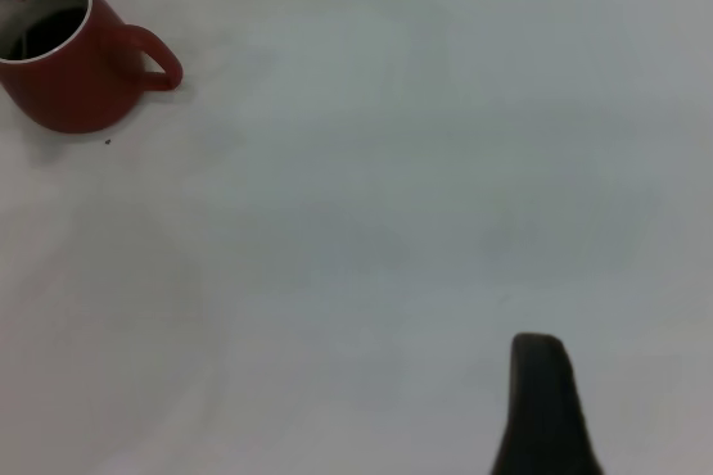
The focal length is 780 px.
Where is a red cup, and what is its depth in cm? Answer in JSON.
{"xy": [72, 84], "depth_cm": 54.0}
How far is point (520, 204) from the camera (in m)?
0.539
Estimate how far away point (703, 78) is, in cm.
58.3
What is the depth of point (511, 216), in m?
0.534
